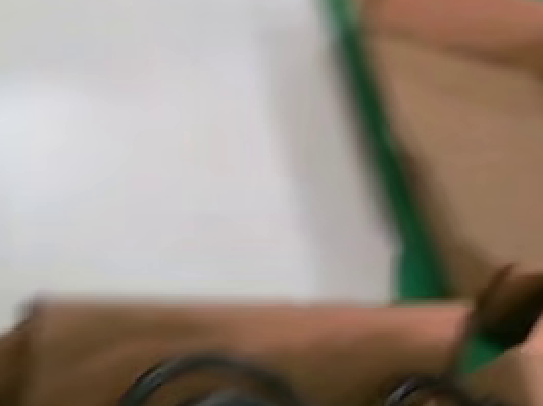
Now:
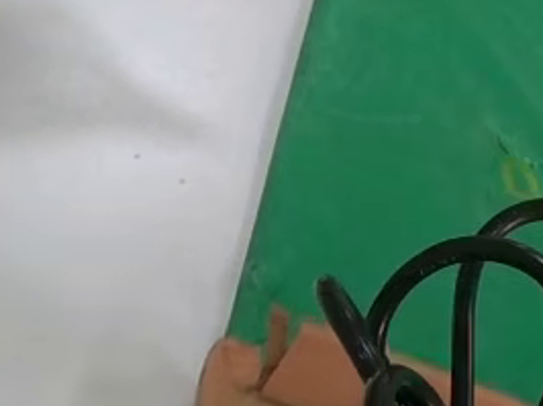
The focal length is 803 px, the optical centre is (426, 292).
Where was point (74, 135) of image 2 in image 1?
out of view
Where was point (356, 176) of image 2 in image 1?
out of view
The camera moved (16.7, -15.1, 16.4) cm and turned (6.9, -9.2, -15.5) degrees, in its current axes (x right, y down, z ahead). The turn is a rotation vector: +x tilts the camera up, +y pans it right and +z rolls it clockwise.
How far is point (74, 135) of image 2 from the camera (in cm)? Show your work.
Same point in image 1: out of view, so can't triangulate
Depth by eye ~ 41.6 cm
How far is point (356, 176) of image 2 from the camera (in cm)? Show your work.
Same point in image 1: out of view, so can't triangulate
Depth by eye ~ 49.4 cm
